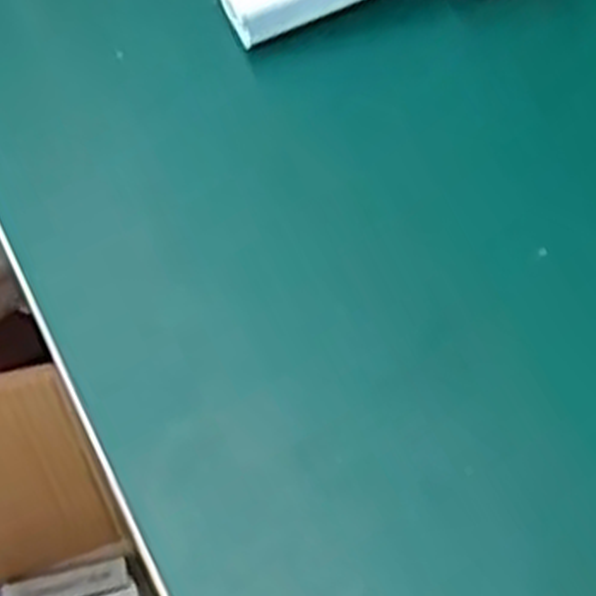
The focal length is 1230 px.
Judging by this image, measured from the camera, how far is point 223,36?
535 mm

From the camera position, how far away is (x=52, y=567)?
1037 mm

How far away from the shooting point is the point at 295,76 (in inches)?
20.94

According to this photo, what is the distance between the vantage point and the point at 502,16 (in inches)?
21.83

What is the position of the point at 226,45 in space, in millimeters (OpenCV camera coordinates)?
(-30, -109, 533)

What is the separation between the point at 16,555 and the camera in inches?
40.02

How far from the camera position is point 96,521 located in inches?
40.07

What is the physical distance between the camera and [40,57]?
53.7 cm

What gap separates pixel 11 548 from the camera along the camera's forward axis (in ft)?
3.305

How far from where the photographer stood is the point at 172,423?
428 millimetres
